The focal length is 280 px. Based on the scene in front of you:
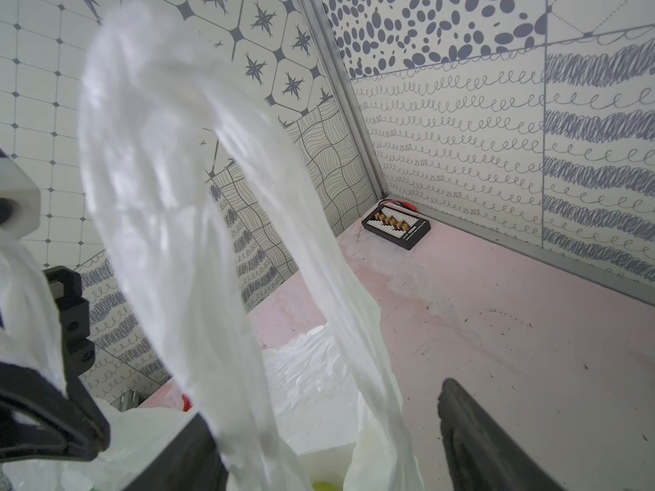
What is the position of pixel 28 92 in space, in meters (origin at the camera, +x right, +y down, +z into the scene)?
(-0.423, -0.202, 0.394)

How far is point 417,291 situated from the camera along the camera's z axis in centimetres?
45.5

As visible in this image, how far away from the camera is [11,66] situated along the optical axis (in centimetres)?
37.9

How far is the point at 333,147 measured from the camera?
0.646m

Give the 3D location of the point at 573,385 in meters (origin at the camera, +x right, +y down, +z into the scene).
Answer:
(0.262, 0.139, 0.288)

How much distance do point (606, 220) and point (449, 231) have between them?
8.59 inches

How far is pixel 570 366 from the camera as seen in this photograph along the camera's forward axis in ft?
0.982

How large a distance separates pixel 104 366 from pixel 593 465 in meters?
0.766

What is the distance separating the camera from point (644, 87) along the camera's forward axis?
0.234 meters

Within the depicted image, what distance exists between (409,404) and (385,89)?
48.6 centimetres

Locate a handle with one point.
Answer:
(183,205)

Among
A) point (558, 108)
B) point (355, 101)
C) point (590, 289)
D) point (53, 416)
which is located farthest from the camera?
point (355, 101)

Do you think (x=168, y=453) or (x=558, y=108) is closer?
(x=168, y=453)

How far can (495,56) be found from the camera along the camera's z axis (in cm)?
31.8

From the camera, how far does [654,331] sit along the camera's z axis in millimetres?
287

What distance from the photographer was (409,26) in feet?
1.276

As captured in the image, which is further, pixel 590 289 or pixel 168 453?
pixel 590 289

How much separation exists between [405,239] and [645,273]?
1.031 ft
